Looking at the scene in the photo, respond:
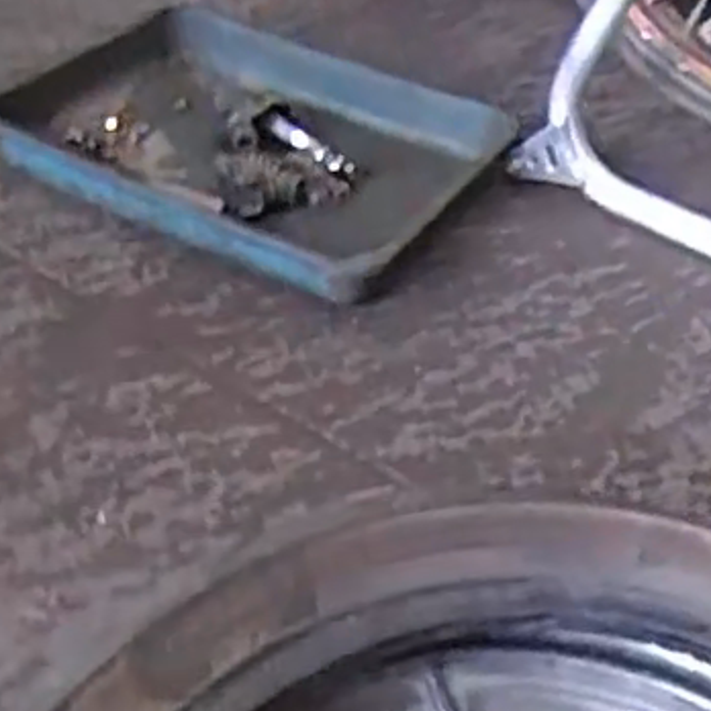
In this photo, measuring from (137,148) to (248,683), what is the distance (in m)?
0.577

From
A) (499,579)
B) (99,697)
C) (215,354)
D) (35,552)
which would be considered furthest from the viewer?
(215,354)

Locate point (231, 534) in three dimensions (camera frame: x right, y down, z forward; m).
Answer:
(-0.067, 0.096, 0.664)

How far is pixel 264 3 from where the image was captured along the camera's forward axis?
1219 millimetres

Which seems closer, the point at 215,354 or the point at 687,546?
the point at 687,546

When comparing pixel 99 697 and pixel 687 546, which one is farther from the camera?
pixel 687 546

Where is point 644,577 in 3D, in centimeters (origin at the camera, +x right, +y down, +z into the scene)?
(12.1, 9.2, 51.5)

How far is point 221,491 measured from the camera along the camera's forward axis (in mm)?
682

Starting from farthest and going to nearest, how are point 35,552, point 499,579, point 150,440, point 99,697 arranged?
point 150,440 > point 35,552 > point 499,579 > point 99,697

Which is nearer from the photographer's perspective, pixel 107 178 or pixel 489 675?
pixel 489 675

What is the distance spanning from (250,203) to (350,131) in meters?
0.142

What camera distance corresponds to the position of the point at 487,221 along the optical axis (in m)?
0.905

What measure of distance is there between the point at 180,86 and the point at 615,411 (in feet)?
1.577

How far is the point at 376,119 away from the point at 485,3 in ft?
1.099

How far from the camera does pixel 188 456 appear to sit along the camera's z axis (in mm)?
701

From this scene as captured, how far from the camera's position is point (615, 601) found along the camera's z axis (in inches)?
20.18

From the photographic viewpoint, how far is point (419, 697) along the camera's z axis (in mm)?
532

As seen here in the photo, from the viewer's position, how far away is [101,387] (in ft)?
2.437

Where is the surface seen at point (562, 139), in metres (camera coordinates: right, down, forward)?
(0.158, -0.164, 0.909)

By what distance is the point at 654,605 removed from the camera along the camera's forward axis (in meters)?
0.513

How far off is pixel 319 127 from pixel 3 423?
0.385 metres

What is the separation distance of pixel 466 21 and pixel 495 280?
1.486 feet

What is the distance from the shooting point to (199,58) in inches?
40.26
